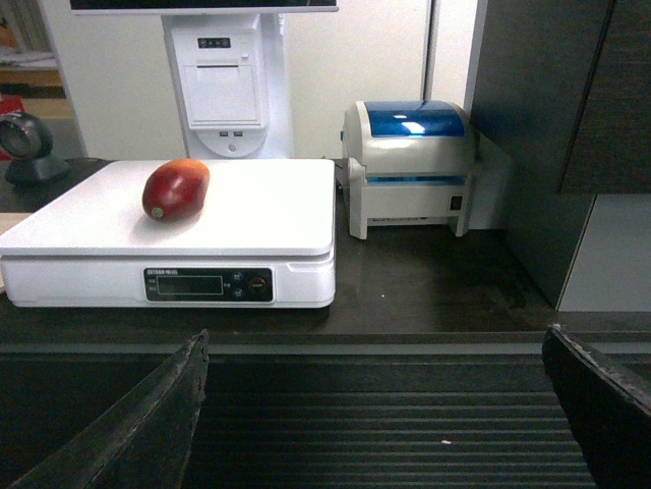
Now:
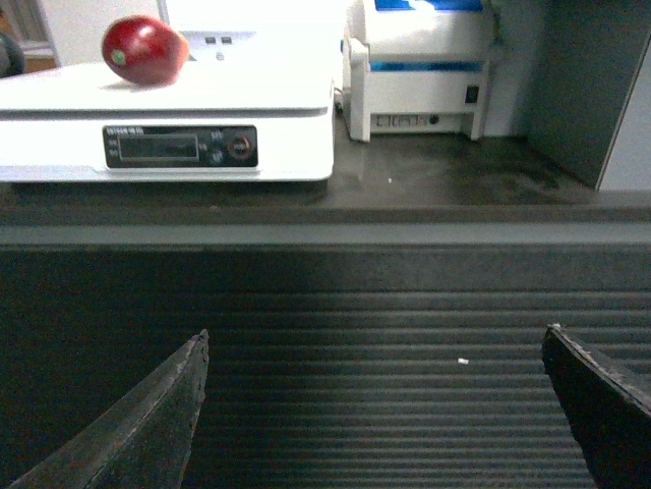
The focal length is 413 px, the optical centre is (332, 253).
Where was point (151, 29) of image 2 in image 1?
[181, 179]
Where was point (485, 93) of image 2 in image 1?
[468, 200]
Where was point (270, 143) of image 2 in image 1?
[282, 282]
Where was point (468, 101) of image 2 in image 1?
[452, 208]
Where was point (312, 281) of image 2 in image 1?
[317, 385]
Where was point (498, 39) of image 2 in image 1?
[478, 157]
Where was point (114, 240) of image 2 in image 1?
[151, 354]
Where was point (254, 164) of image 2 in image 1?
[269, 299]
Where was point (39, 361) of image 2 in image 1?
hidden
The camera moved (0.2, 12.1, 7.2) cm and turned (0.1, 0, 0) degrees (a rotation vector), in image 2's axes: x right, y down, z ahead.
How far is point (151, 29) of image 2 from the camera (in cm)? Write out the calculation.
In image 1: (181, 179)
Lens distortion: small
Without the rotation = (181, 179) rotated by (-0.1, 0, 0) degrees = (181, 180)
Shift in y = 180 - 29 = 151 px
Pixels from centre = 180 - 253 = -73 px
Depth = (focal length × move down - pixels from centre × move ahead) / shift = (413 × 12.1 - (-73) × 7.2) / 151 = (4997.3 - (-525.6)) / 151 = 5522.9 / 151 = 36.6 cm
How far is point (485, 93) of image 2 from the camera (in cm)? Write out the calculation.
In image 1: (468, 200)
Lens distortion: small
Without the rotation = (468, 200) rotated by (-0.1, 0, 0) degrees = (468, 201)
Shift in y = 201 - 93 = 108 px
Pixels from centre = 201 - 253 = -52 px
Depth = (focal length × move down - pixels from centre × move ahead) / shift = (413 × 12.1 - (-52) × 7.2) / 108 = (4997.3 - (-374.4)) / 108 = 5371.7 / 108 = 49.7 cm
